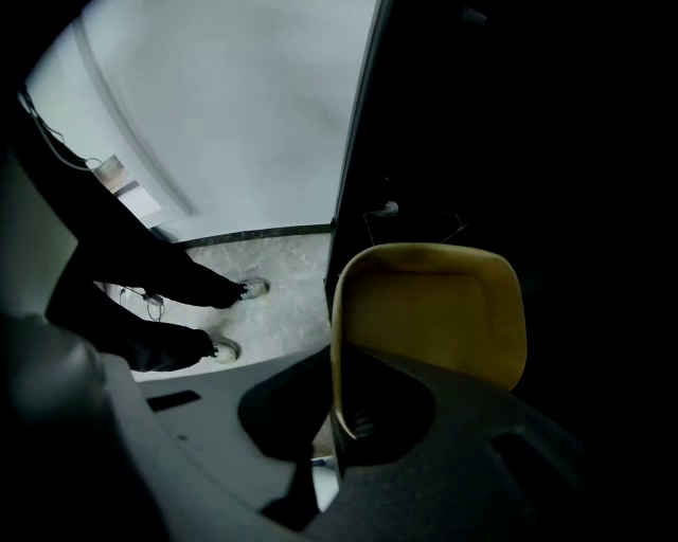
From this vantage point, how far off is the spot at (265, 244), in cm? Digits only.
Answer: 88.6
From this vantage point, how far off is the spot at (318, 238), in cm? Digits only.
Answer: 94.8
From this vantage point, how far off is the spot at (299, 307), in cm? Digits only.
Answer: 80.1
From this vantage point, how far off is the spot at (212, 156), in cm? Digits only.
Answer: 36.1
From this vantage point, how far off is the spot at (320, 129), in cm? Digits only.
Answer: 37.2
